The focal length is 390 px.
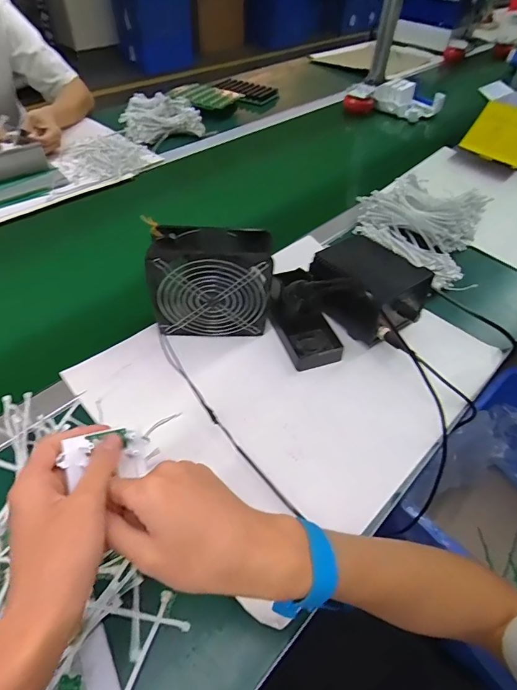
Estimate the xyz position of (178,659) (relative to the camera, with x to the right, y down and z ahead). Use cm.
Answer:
(-6.7, 26.3, 33.0)

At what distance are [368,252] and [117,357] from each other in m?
0.390

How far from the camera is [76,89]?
40.70 inches

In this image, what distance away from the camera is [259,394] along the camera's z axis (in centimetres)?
55.1

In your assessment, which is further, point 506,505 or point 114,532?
point 506,505

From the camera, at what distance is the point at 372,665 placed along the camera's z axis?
0.472m

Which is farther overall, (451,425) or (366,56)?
(366,56)

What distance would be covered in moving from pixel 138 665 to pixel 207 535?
16.8 centimetres

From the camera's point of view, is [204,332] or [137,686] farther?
[204,332]

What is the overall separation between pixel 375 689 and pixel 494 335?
18.53 inches

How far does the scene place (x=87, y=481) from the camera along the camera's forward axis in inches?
10.45

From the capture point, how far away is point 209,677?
0.324 m

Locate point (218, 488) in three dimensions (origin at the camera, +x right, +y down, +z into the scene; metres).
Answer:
(-0.030, 0.106, 0.293)

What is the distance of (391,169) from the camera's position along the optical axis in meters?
1.167

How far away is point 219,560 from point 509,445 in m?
0.742

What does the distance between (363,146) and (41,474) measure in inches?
48.92

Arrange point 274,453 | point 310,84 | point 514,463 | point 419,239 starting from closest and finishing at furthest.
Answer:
point 274,453 < point 419,239 < point 514,463 < point 310,84

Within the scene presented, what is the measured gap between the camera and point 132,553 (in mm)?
258

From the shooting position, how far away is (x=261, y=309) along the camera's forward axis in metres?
0.528

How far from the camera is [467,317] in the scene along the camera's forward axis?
57.4 centimetres

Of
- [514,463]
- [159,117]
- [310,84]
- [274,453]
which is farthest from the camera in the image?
[310,84]

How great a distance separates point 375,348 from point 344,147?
3.037 feet

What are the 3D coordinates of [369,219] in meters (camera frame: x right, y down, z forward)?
(0.206, -0.234, 0.732)
